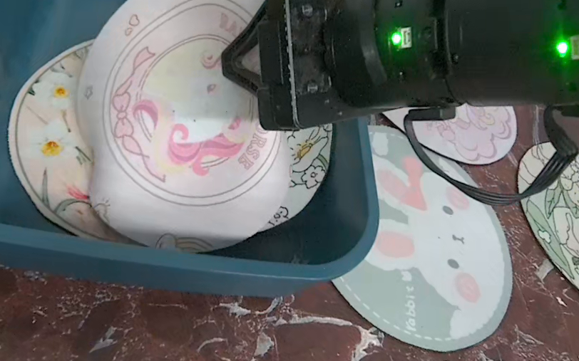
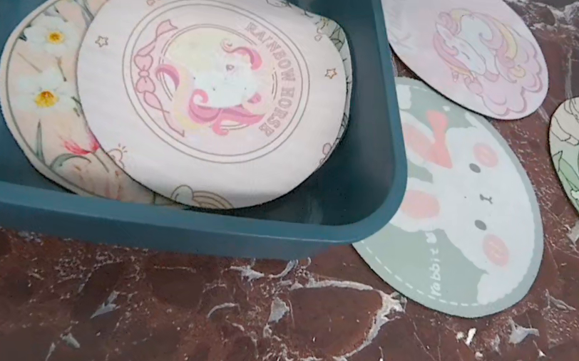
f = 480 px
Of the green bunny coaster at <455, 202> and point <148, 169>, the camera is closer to point <148, 169>.
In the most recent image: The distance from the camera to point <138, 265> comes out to 0.261m.
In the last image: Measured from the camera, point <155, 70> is 0.300m away.
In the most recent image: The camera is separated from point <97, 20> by 0.304m.
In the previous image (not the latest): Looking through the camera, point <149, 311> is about 0.286m away.
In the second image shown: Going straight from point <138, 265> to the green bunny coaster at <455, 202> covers 0.226m.
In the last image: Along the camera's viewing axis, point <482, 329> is 0.321m out.
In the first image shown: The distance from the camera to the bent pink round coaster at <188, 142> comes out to 0.298m.
